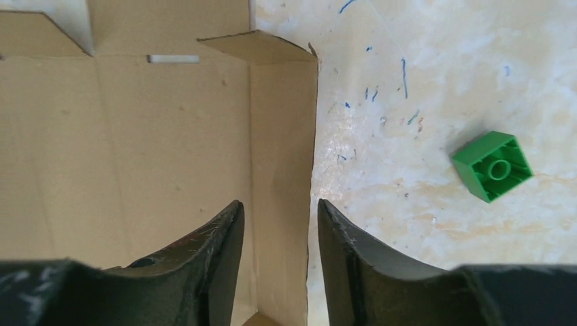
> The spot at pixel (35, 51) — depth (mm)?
167 millimetres
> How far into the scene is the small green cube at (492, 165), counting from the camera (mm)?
177 millimetres
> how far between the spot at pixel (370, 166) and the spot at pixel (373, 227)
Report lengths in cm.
4.5 centimetres
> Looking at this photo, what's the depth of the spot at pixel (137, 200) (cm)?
19.5 centimetres
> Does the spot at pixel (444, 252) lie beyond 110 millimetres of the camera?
Yes
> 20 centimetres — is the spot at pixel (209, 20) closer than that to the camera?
Yes
